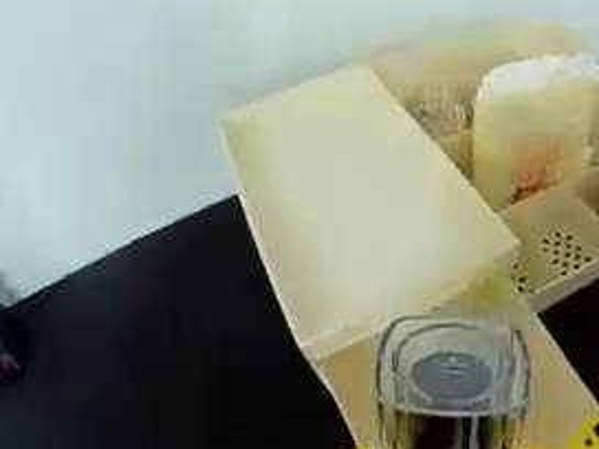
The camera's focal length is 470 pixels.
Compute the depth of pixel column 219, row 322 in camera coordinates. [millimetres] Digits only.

334

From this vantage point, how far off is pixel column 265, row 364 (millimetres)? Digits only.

304

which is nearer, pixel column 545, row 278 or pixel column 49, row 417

pixel column 545, row 278

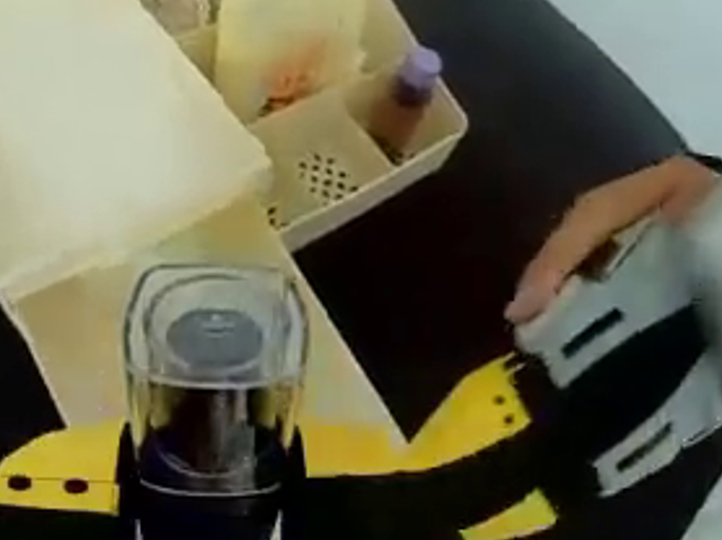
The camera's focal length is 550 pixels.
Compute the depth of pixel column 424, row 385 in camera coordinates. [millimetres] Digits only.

303

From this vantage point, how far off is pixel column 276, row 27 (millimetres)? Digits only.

259

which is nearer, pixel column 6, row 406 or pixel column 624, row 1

pixel column 6, row 406

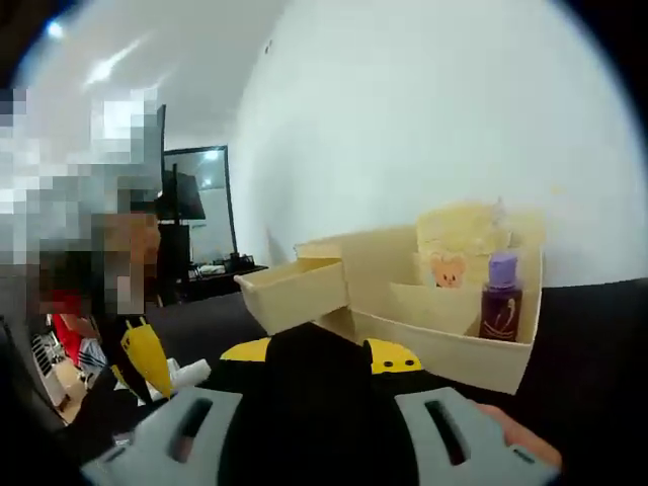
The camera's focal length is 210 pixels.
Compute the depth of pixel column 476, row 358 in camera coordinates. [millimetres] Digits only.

121

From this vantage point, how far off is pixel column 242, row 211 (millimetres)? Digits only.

1933

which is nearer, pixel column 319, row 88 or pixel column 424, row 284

pixel column 424, row 284

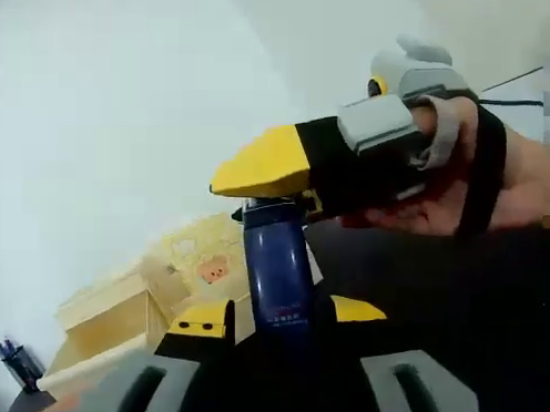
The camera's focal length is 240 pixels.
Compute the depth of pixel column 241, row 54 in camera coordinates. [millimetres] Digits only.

651

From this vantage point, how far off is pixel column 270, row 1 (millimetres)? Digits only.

588

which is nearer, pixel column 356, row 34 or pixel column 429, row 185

pixel column 429, row 185

